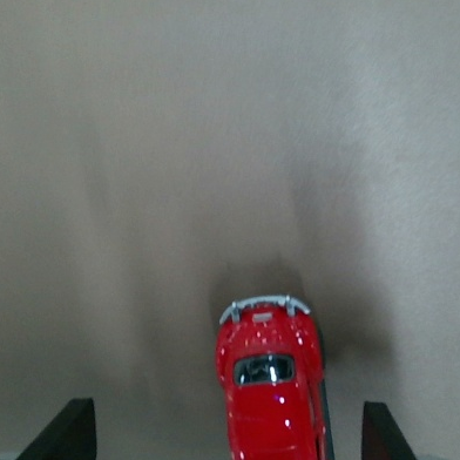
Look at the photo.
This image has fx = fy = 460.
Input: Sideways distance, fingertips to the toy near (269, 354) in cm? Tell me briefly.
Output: From here, 1.3 cm right.
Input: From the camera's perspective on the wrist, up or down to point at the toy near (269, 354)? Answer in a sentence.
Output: Nudge it up.
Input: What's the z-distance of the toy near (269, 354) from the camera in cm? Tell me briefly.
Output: Around 16.1 cm.
